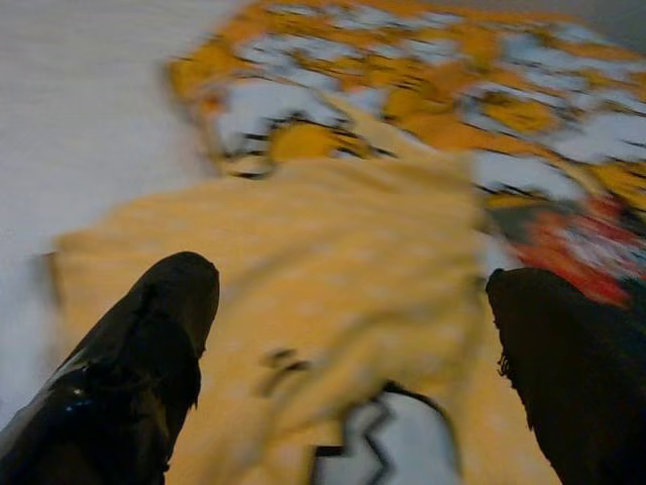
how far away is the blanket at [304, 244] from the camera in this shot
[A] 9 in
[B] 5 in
A
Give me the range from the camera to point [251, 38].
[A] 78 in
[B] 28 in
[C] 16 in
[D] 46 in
B
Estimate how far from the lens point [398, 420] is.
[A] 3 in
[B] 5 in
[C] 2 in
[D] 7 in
D
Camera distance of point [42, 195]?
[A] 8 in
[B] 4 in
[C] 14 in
C
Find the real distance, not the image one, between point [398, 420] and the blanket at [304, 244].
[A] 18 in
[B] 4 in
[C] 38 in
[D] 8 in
B
